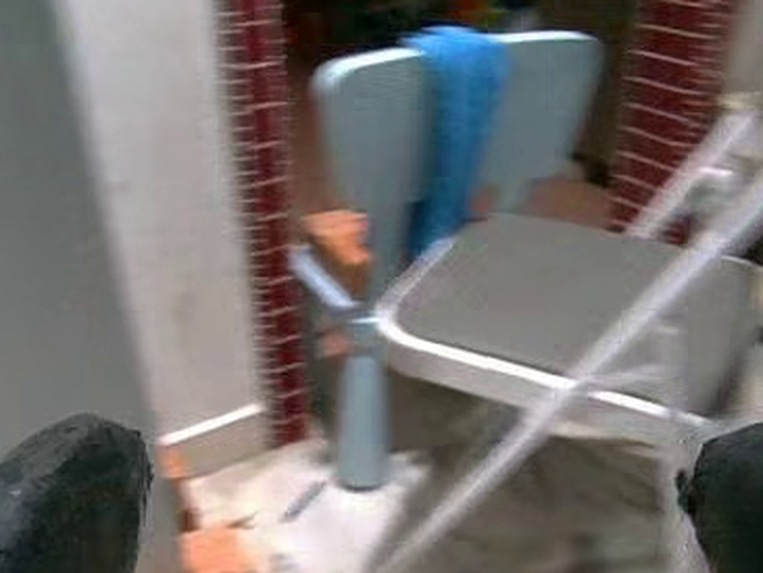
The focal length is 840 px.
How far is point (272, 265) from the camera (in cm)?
122.1
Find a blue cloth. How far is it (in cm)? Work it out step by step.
Location: (468, 61)
Endpoints: (455, 27), (457, 227)
Span in the image = sqrt((457 - 455)**2 + (227 - 27)**2) = 200 px
True span ~ 23.8 cm
Distance = focal length * true span / span in the image = 840 * 23.8 / 200 = 100.0 cm
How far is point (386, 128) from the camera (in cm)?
100.0
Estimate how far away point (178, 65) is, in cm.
104.3
